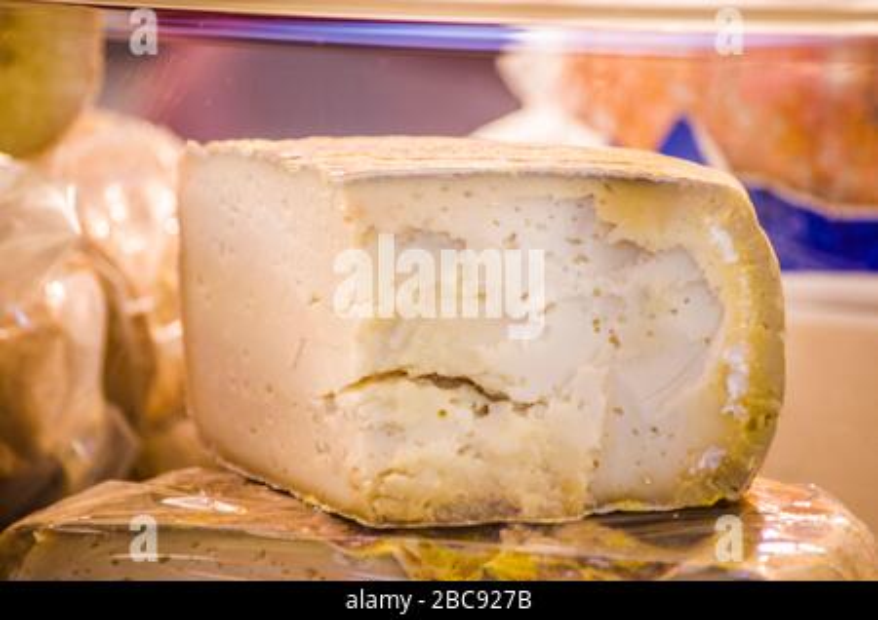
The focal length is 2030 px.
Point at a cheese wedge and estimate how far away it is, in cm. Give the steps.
Pixel: (502, 377)
Opposite edges: (186, 295), (783, 365)
Size in pixels = sqrt((783 - 186)^2 + (365 - 295)^2) = 601 px
Actual size ≈ 17.0 cm
Distance from the camera = focal length * actual size / size in pixels = 2030 * 17.0 / 601 = 57.4 cm
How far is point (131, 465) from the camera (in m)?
0.677
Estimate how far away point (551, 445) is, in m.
0.574
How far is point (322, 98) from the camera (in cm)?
63.7
